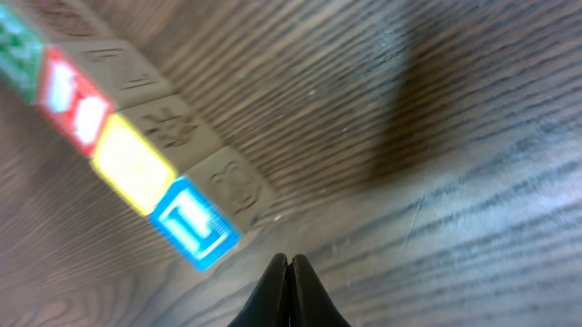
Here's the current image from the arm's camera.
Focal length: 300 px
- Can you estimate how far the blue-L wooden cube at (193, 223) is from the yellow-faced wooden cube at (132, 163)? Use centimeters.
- Straight line: 3.0 cm.
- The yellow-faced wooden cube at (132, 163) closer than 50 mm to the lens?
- No
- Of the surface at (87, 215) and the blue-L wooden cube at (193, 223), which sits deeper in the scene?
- The surface at (87, 215) is farther.
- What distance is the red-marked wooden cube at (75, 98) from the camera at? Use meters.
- About 0.101 m from the camera.
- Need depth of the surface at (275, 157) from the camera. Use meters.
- About 0.117 m.
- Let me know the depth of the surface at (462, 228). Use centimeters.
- 9.9 cm.
